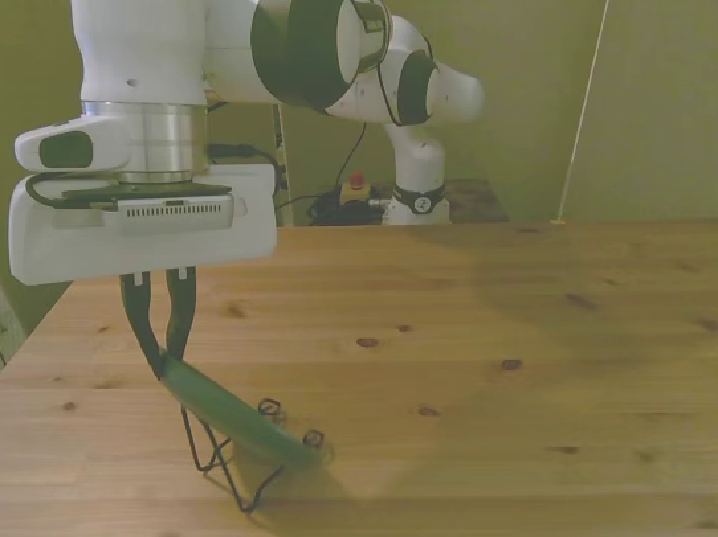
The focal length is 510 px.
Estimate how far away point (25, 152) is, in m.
0.324
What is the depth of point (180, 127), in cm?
35.8
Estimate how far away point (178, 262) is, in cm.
41.8
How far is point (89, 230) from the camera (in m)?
0.367
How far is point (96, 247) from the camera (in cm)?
37.2
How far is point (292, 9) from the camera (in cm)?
35.9
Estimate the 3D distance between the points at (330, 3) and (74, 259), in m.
0.259
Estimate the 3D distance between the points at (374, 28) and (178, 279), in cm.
29.6
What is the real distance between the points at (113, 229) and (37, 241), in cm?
4.8
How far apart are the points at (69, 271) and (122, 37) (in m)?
0.165
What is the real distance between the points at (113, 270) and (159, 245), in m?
0.039
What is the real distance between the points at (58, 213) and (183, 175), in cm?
8.9
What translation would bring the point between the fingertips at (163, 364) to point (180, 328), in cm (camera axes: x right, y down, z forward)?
1.9, -3.2, -1.2
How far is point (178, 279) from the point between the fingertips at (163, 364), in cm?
8.0
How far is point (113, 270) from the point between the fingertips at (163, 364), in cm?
9.9
